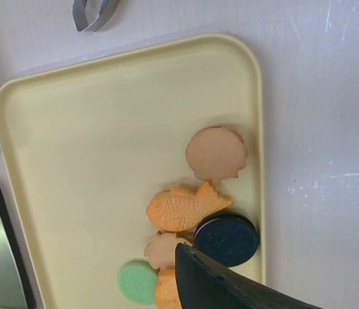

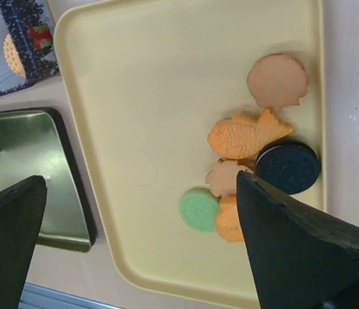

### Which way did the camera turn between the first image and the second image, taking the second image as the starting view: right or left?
Right.

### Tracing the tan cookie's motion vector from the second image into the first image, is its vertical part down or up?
Down.

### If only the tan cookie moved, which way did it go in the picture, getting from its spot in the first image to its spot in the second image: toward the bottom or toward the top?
Toward the top.

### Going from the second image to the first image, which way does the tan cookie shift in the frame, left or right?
Left.

